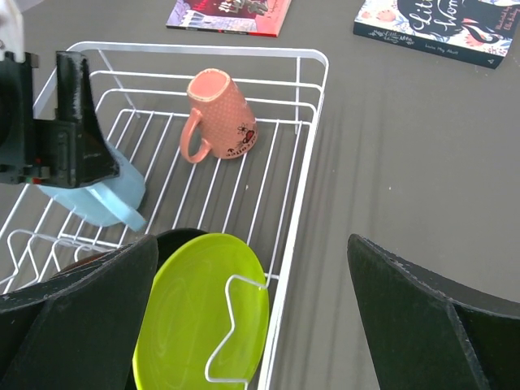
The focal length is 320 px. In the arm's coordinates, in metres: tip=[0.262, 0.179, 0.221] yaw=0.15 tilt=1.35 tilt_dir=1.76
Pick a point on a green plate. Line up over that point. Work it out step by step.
Green plate: at (192, 309)
Going straight down, the gripper lands at: (275, 285)
Error right in the picture: about -0.066 m
Error up in the picture: about -0.015 m
Picture right, in the arm's axes = (cos(yaw), sin(yaw)) = (cos(0.15), sin(0.15)) = (0.989, 0.149)
Picture up, in the arm's axes = (-sin(yaw), cos(yaw)) = (-0.149, 0.989)
Move = error right * picture right + error up * picture up = -0.066 * (0.989, 0.149) + (-0.015) * (-0.149, 0.989) = (-0.063, -0.025) m
New position = tip + move = (0.262, 0.179) + (-0.063, -0.025) = (0.199, 0.154) m
Length of the move = sqrt((-0.063)^2 + (-0.025)^2) = 0.068 m
Already lined up (within 0.02 m)? 0.068 >= 0.02, so no
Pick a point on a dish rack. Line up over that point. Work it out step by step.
Dish rack: at (203, 49)
Going straight down, the gripper lands at: (275, 285)
Error right in the picture: about -0.070 m
Error up in the picture: about 0.247 m
Picture right, in the arm's axes = (cos(yaw), sin(yaw)) = (cos(0.15), sin(0.15)) = (0.989, 0.149)
Picture up, in the arm's axes = (-sin(yaw), cos(yaw)) = (-0.149, 0.989)
Move = error right * picture right + error up * picture up = -0.070 * (0.989, 0.149) + 0.247 * (-0.149, 0.989) = (-0.106, 0.234) m
New position = tip + move = (0.262, 0.179) + (-0.106, 0.234) = (0.156, 0.413) m
Length of the move = sqrt((-0.106)^2 + 0.234^2) = 0.257 m
Already lined up (within 0.02 m)? 0.257 >= 0.02, so no
